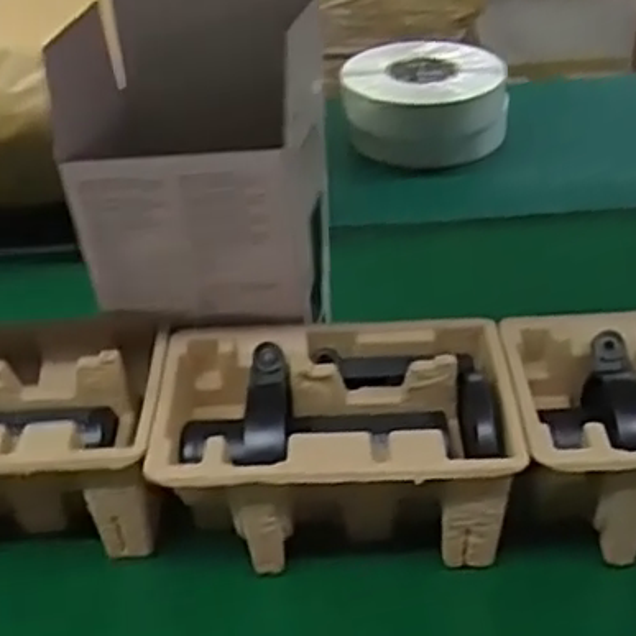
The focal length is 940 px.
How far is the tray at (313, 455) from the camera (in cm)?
62.1
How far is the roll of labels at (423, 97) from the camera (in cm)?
105.0
